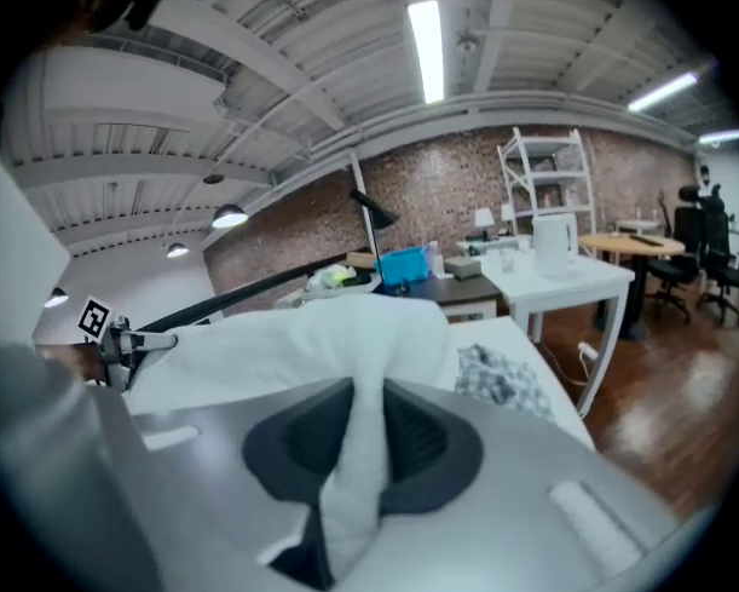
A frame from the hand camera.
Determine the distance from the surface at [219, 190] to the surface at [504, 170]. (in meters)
5.17 m.
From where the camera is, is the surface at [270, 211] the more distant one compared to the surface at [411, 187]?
Yes.
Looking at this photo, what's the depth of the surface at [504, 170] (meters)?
1.86 m.
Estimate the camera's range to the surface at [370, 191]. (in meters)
2.68 m.
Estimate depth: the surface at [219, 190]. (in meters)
2.85 m.
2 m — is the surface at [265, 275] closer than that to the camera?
No.
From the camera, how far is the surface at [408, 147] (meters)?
2.26 m.
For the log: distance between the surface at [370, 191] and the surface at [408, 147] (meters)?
0.91 m.
